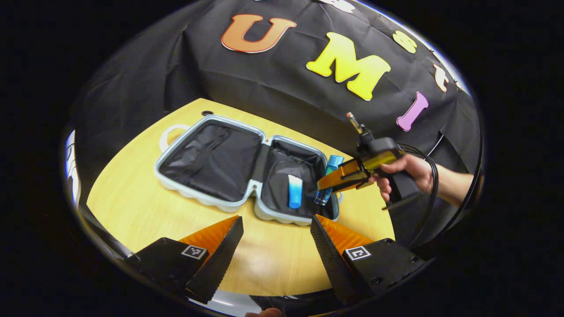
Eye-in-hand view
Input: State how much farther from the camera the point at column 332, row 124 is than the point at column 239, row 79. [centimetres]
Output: 15 cm.
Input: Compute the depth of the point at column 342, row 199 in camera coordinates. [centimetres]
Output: 42 cm.
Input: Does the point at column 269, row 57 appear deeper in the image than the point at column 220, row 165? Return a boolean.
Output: True
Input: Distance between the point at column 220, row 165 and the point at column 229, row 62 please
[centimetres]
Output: 49 cm.
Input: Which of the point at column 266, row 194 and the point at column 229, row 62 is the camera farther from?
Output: The point at column 229, row 62.
